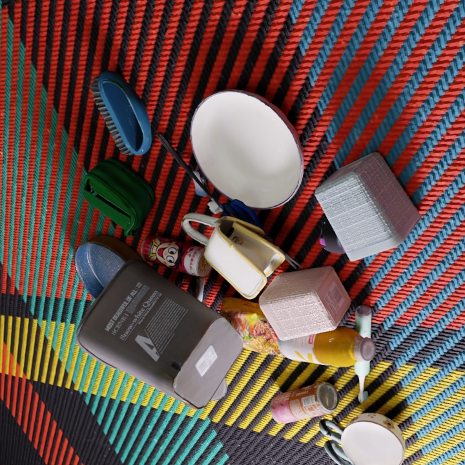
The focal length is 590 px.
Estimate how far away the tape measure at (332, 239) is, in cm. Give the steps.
Edge pixels: (321, 218), (340, 254)
Real span ≈ 5.9 cm
Span in pixels = √((340 − 321)² + (254 − 218)²) = 41 px
Depth = focal length × real span / span in pixels = 590 × 5.9 / 41 = 84.9 cm
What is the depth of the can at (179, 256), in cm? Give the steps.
Edge pixels: (138, 248), (211, 267)
Real span ≈ 14.0 cm
Span in pixels = √((211 − 138)² + (267 − 248)²) = 75 px
Depth = focal length × real span / span in pixels = 590 × 14.0 / 75 = 110.1 cm
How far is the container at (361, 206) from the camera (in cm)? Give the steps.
Edge pixels: (321, 242), (403, 188)
Real span ≈ 13.3 cm
Span in pixels = √((403 − 321)² + (242 − 188)²) = 98 px
Depth = focal length × real span / span in pixels = 590 × 13.3 / 98 = 80.1 cm
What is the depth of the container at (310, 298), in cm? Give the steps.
Edge pixels: (261, 310), (347, 292)
Real span ≈ 14.2 cm
Span in pixels = √((347 − 261)² + (310 − 292)²) = 88 px
Depth = focal length × real span / span in pixels = 590 × 14.2 / 88 = 95.2 cm
